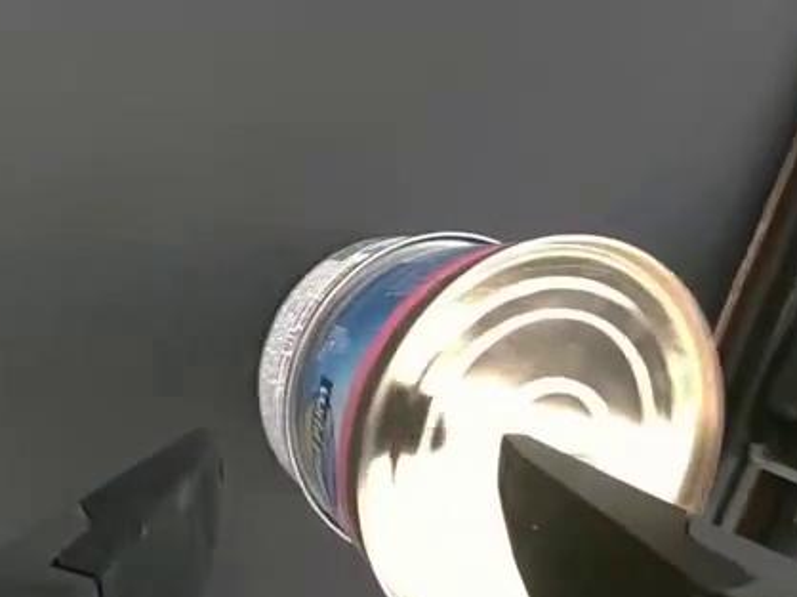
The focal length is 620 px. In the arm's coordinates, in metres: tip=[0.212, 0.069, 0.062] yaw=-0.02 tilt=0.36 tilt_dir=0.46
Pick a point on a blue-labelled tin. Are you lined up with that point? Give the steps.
Blue-labelled tin: at (325, 409)
Spot straight below the gripper: (365, 444)
Error right in the image ≈ -0.002 m
Error up in the image ≈ 0.002 m
Image right, in the arm's axes = (cos(yaw), sin(yaw)) = (cos(-0.02), sin(-0.02)) = (1.000, -0.020)
Image up, in the arm's axes = (-sin(yaw), cos(yaw)) = (0.020, 1.000)
Move = error right × image right + error up × image up = -0.002 × (1.000, -0.020) + 0.002 × (0.020, 1.000) = (-0.002, 0.002) m
Target = tip + move = (0.212, 0.069) + (-0.002, 0.002) = (0.210, 0.071) m
Length of the move = √((-0.002)² + 0.002²) = 0.003 m
Lined up (within 0.02 m)? 0.003 < 0.02, so yes
